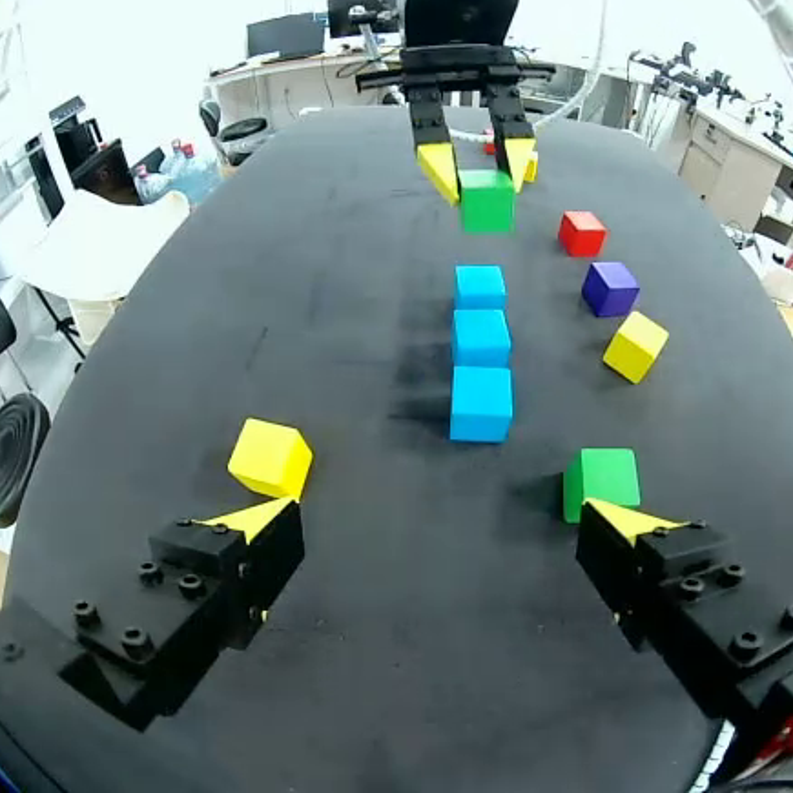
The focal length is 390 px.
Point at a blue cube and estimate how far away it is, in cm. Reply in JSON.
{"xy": [484, 400], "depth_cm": 19.5}
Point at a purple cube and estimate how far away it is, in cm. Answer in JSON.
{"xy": [609, 287], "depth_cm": 25.2}
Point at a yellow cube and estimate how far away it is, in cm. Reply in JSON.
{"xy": [637, 341], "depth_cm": 22.1}
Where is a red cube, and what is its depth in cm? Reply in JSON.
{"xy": [580, 232], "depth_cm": 30.4}
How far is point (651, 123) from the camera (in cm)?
184.9
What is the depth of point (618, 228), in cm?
36.2
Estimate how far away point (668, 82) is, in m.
1.56
